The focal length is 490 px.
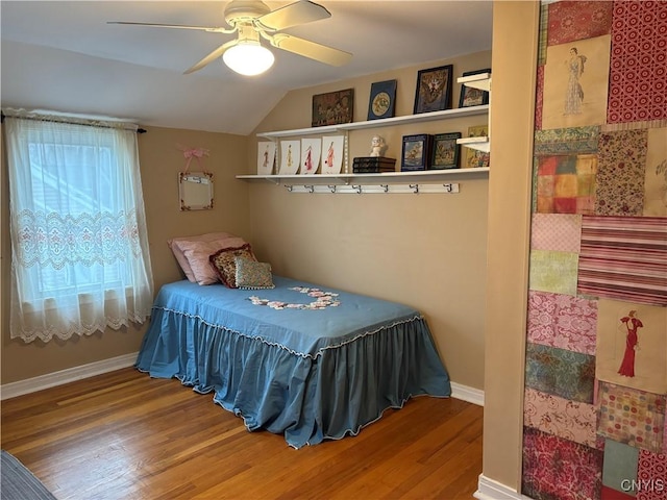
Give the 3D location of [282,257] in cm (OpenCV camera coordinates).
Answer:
(-48, 7, 460)

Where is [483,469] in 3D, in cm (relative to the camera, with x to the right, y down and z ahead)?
(73, 107, 237)

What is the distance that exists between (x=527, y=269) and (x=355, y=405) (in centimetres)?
138

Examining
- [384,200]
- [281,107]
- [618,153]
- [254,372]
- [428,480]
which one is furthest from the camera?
[281,107]

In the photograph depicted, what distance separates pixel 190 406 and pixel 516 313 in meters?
2.27

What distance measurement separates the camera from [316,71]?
3.65 meters

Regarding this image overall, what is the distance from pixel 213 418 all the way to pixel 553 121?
2.59m

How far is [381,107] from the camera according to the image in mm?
3613

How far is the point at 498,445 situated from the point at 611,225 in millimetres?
1098

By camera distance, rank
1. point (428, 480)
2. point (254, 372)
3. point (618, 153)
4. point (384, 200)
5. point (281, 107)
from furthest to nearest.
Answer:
1. point (281, 107)
2. point (384, 200)
3. point (254, 372)
4. point (428, 480)
5. point (618, 153)

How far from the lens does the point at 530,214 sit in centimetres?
203

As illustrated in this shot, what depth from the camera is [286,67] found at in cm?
354

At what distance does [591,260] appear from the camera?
6.22ft

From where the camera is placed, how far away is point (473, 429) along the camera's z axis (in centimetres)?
294

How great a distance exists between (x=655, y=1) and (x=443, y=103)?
1646 millimetres

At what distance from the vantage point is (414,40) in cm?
292

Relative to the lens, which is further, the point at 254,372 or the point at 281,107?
the point at 281,107

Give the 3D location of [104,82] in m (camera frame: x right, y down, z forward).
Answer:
(-1.59, -1.17, 3.38)

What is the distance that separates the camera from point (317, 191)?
4.19 meters

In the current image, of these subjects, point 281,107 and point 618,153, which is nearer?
point 618,153

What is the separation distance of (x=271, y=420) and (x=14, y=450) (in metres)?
1.44

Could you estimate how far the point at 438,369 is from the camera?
346cm

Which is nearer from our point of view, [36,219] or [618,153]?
[618,153]
